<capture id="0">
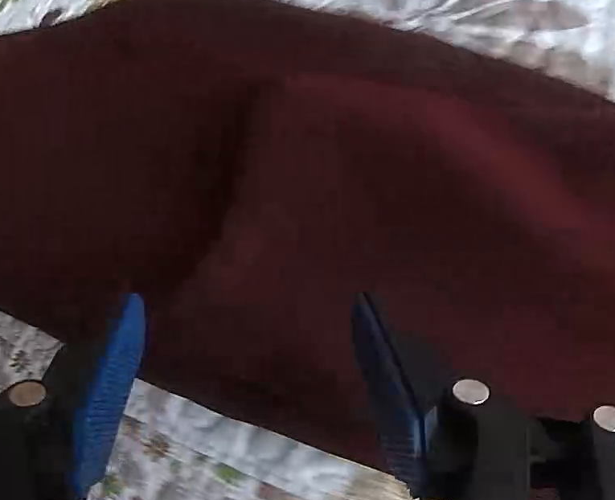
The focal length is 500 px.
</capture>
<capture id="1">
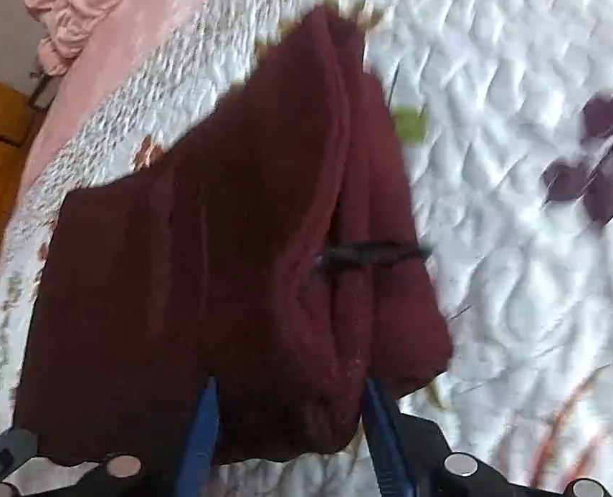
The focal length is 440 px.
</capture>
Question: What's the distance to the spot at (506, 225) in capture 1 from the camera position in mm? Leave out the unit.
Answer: 149

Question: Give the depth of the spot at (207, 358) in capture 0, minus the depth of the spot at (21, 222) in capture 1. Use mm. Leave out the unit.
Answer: -497

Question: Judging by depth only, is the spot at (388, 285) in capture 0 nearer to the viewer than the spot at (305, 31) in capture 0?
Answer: yes

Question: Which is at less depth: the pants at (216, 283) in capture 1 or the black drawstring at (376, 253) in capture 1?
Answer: black drawstring

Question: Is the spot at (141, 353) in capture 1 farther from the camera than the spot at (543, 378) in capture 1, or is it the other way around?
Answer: spot at (141, 353) in capture 1

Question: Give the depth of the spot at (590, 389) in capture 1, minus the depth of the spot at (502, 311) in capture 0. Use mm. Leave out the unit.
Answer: -55

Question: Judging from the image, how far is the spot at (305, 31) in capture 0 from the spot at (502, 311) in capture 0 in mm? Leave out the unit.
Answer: 170

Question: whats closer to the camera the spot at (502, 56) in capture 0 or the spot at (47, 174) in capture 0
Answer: spot at (502, 56) in capture 0

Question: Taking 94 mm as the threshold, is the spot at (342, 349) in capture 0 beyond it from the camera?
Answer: yes

